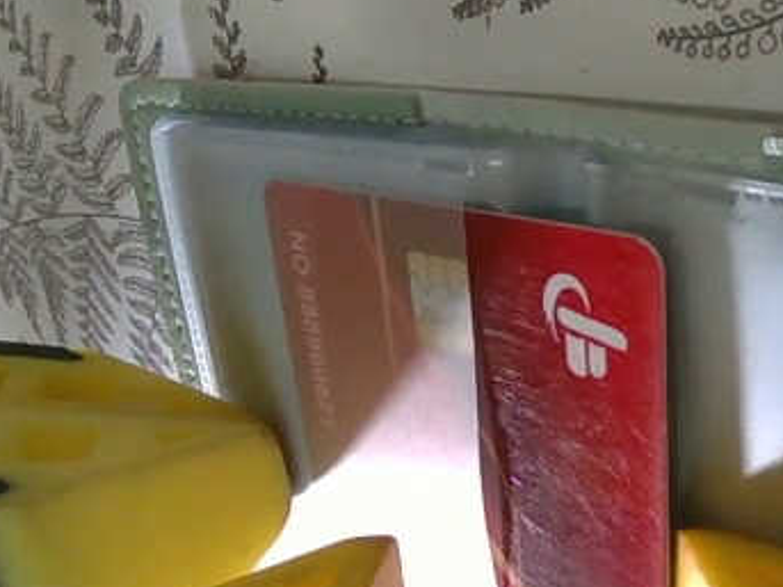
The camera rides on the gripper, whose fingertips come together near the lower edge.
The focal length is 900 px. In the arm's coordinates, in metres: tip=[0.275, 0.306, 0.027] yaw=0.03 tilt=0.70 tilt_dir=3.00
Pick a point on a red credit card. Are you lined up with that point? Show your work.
Red credit card: pixel (580, 444)
Where the gripper would land if lowered straight down: (576, 544)
Gap right in the picture ≈ 0.000 m
Gap up in the picture ≈ 0.012 m
Picture right, in the arm's axes = (cos(yaw), sin(yaw)) = (cos(0.03), sin(0.03)) = (1.000, 0.030)
Picture up, in the arm's axes = (-sin(yaw), cos(yaw)) = (-0.030, 1.000)
Move = gap right × picture right + gap up × picture up = 0.000 × (1.000, 0.030) + 0.012 × (-0.030, 1.000) = (0.000, 0.012) m
Target = tip + move = (0.275, 0.306) + (0.000, 0.012) = (0.275, 0.318) m
Distance to move = √(0.000² + 0.012²) = 0.012 m
Lined up (within 0.02 m)? 0.012 < 0.02, so yes
